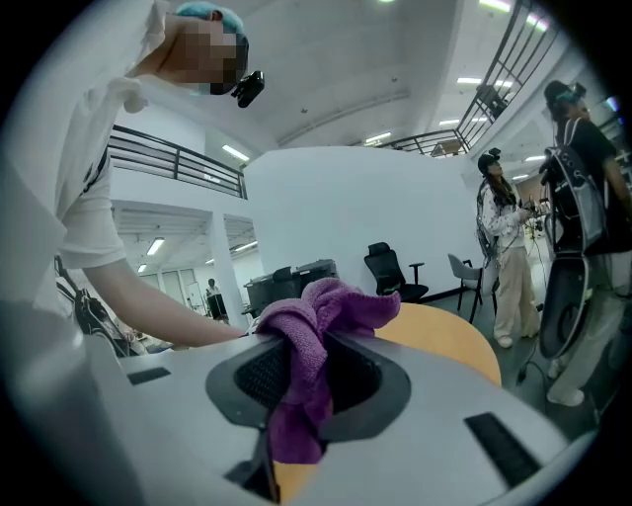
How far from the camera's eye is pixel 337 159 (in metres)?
2.304

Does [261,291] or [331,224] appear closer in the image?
[261,291]

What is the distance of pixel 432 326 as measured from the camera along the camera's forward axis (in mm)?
470

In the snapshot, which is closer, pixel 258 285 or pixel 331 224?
pixel 258 285

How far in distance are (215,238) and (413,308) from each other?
266.2 cm

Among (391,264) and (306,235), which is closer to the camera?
(391,264)

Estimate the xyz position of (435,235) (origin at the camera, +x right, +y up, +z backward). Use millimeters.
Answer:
(1901, 302, -1895)

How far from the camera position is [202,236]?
3335 mm

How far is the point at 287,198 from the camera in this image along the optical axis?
8.692 ft

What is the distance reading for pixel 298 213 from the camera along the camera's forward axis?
258.7 cm

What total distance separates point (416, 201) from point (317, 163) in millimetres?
1775

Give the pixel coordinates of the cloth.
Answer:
(314, 337)

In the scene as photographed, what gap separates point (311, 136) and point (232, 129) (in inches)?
127.18

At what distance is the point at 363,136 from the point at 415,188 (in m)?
5.677

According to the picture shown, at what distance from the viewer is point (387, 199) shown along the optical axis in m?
2.099

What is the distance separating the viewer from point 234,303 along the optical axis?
217.8 cm

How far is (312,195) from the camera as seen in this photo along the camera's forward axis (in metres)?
2.480

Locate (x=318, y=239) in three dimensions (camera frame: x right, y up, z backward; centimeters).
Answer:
(10.5, 26.3, -249.0)
